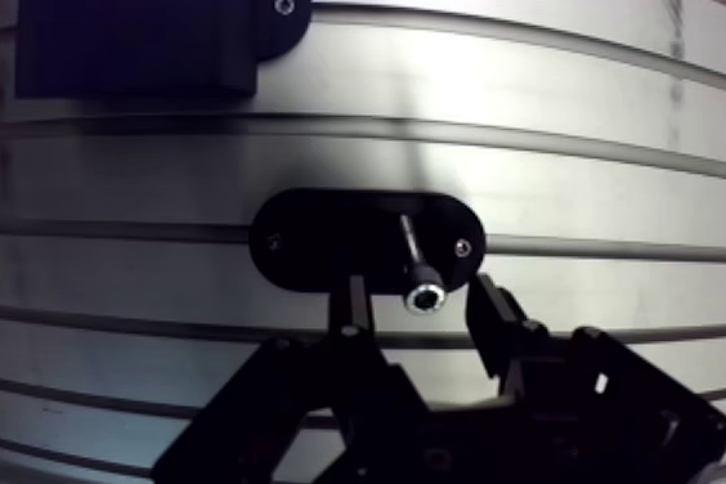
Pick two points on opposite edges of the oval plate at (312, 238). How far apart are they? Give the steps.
True span ≈ 10.3 cm
Edge pixels: (250, 238), (484, 245)
Span in the image = √((484 - 250)² + (245 - 238)²) = 234 px
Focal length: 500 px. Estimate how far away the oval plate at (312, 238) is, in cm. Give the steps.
Depth = focal length · true span / span in the image = 500 · 10.3 / 234 = 22.0 cm
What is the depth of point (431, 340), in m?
0.240
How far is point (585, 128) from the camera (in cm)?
20.8
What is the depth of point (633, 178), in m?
0.214
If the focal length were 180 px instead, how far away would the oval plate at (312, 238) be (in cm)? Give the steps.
Depth = focal length · true span / span in the image = 180 · 10.3 / 234 = 7.9 cm
